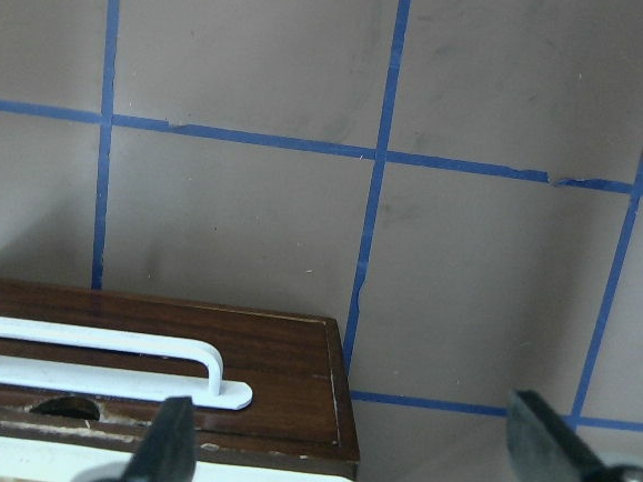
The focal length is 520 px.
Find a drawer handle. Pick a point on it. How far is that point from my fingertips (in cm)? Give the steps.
Where the fingertips would meet: at (347, 403), depth ~ 16.0 cm
Drawer handle: at (211, 392), depth ~ 32.4 cm
Forward = object depth - fingertip depth = 32.4 - 16.0 = 16.4 cm
Right of the fingertips ~ -7.3 cm
Down from the fingertips ~ 5.2 cm
Total distance = sqrt(forward**2 + right**2 + down**2) = sqrt(16.4**2 + (-7.3)**2 + 5.2**2) = 18.7 cm
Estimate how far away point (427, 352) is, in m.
0.496
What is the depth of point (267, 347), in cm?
41.0
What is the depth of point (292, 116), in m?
0.449
